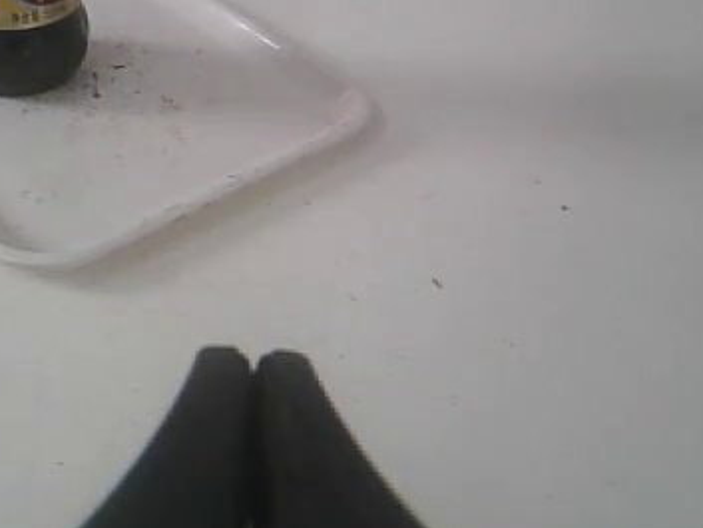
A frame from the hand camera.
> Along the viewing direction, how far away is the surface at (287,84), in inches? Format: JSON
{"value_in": 18.4}
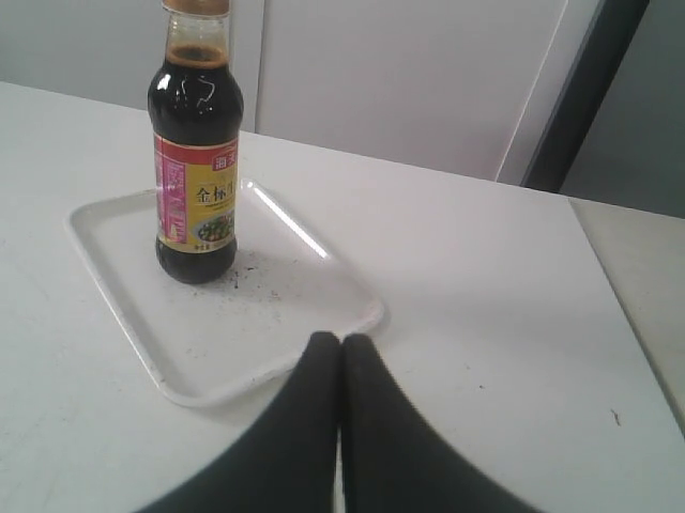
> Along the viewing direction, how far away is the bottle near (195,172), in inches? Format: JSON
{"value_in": 14.8}
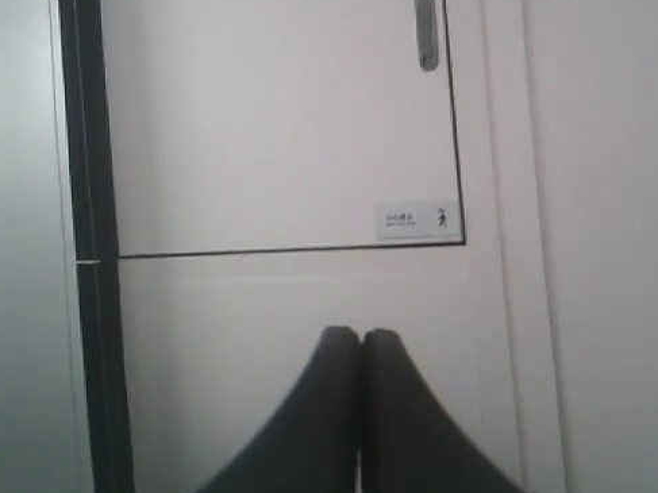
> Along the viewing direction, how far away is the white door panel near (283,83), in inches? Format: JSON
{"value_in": 49.1}
